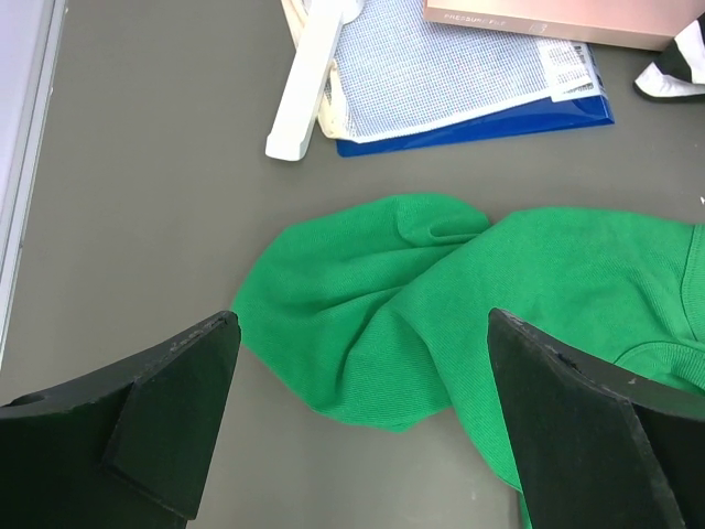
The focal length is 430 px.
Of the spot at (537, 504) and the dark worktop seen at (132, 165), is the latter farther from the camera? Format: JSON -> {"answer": true}
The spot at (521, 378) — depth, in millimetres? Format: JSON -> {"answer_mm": 116}
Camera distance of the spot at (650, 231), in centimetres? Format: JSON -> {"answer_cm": 31.8}
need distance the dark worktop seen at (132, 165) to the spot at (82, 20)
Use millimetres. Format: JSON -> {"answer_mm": 181}
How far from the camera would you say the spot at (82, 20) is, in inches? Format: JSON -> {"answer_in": 17.0}
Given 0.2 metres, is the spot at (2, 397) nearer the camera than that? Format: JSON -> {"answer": false}
